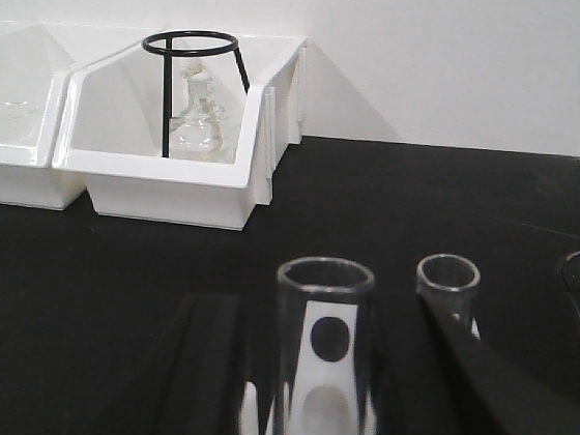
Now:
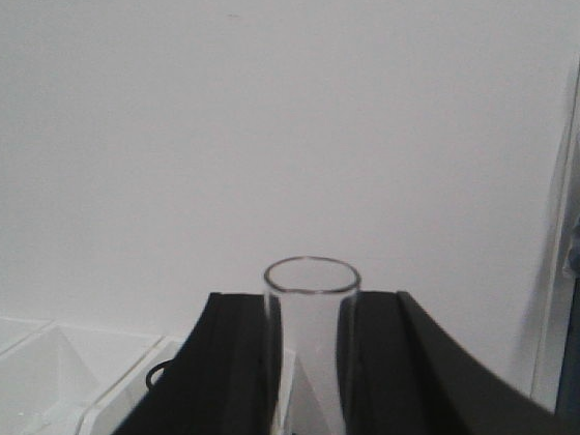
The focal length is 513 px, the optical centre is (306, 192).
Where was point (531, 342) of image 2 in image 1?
out of view
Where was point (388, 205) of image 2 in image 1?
out of view
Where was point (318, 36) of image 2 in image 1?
out of view
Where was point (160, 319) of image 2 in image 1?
[156, 7]
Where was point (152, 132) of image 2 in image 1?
out of view
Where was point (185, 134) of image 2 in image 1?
out of view
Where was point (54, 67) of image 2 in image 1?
out of view
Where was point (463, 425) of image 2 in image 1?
on the gripper
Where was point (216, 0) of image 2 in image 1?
out of view
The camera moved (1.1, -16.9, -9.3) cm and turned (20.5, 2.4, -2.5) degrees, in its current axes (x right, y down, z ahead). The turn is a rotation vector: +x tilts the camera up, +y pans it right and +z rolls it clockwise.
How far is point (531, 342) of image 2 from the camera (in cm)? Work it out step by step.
In image 1: out of view, so can't triangulate
Depth by eye ≈ 61.6 cm
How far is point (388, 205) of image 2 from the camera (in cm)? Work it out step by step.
In image 1: out of view, so can't triangulate
Depth by eye ≈ 62.2 cm
